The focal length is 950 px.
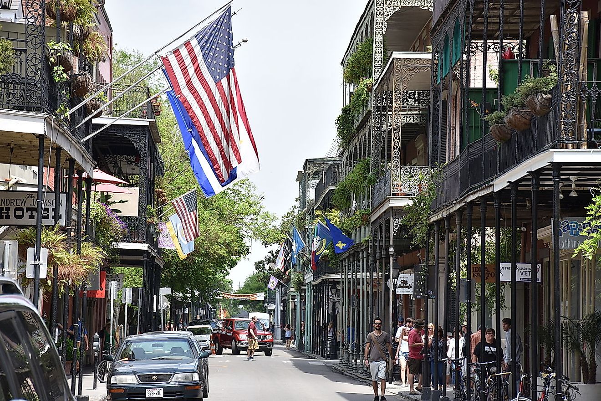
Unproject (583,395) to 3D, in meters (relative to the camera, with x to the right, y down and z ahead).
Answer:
(4.39, 3.03, 14.78)

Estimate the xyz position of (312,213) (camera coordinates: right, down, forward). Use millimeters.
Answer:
(941, 1015, 77188)

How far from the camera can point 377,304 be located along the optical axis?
4703cm

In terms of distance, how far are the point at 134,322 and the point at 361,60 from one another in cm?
2091

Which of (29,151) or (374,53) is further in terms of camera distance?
(374,53)

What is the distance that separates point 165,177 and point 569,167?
3643 cm

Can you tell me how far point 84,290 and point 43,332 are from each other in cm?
1491

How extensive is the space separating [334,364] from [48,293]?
18.7m

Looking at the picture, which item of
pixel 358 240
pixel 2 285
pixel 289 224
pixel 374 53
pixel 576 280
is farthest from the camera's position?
pixel 289 224

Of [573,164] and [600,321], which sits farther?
[600,321]

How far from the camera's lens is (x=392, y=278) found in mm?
29953

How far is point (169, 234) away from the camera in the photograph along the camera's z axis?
36.7m

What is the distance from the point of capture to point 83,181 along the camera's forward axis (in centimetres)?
2205

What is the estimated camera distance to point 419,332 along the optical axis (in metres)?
24.9

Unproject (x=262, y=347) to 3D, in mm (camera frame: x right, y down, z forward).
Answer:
(-2048, 7933, 51281)

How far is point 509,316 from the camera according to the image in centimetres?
2728

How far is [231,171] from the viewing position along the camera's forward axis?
62.3 feet

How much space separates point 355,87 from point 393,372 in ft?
43.9

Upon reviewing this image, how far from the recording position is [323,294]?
57469 mm

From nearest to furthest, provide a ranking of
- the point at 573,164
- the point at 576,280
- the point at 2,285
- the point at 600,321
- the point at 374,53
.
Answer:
the point at 2,285
the point at 573,164
the point at 600,321
the point at 576,280
the point at 374,53

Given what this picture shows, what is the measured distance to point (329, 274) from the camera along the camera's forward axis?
5603 centimetres

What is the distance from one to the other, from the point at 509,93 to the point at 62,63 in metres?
8.53

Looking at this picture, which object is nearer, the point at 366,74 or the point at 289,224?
the point at 366,74
